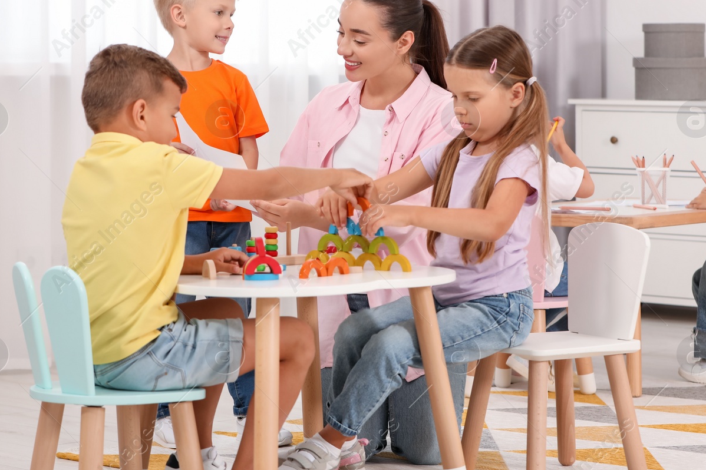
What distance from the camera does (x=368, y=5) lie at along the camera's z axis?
478 centimetres

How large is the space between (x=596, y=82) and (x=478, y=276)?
230 inches

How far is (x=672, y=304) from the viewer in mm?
9013

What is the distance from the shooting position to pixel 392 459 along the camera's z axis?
4.99 metres

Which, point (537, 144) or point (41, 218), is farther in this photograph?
point (41, 218)

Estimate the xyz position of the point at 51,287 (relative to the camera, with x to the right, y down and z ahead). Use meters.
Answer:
(-0.56, 0.10, 3.70)

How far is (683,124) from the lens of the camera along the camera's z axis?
879 centimetres

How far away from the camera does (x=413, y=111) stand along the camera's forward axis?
4939mm

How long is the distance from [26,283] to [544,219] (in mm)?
1224

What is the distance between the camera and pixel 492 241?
4.21 meters

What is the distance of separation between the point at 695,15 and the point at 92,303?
6404 millimetres

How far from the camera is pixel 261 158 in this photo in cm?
797

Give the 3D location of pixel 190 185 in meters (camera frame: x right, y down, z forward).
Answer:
(-0.30, -0.09, 3.71)

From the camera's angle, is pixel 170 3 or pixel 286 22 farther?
pixel 286 22

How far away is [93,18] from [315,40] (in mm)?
1328

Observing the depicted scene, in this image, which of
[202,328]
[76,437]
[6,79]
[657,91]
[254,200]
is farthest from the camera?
[657,91]

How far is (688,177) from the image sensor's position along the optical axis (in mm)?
8738

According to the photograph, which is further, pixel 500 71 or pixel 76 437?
pixel 76 437

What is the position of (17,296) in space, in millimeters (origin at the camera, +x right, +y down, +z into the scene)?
(-664, 122, 3955)

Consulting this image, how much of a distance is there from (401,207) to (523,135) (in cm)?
43

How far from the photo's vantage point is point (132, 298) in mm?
3750

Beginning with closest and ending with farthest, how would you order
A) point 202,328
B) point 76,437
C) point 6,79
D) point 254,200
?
point 202,328
point 254,200
point 76,437
point 6,79

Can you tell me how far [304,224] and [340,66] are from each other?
3532mm
